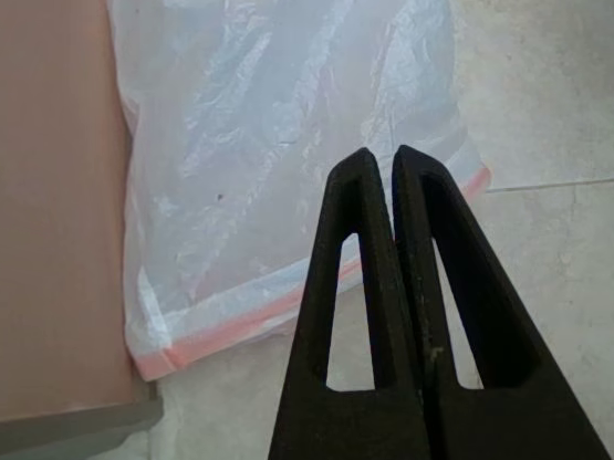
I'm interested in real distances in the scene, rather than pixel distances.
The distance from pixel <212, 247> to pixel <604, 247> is 37.8 cm.
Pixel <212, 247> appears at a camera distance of 57.5 cm.
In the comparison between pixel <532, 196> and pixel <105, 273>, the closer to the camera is pixel <105, 273>.
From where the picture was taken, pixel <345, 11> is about 58.8 cm away.
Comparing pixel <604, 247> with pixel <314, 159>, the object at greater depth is pixel <604, 247>.
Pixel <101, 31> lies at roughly 57.9 cm from the camera.
